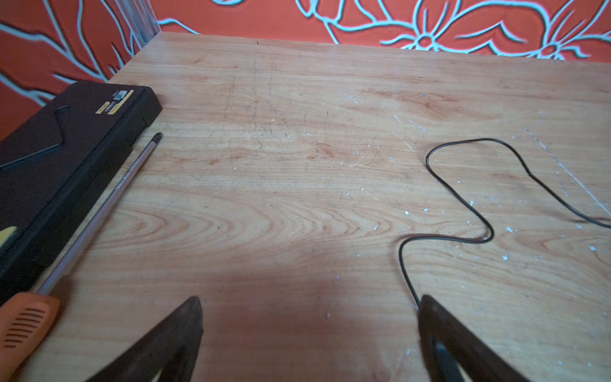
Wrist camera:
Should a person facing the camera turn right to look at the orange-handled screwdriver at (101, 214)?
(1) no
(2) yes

(2) yes

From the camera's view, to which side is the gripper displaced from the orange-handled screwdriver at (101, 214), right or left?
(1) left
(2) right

(2) right

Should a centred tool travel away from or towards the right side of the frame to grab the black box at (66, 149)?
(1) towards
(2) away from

(2) away from

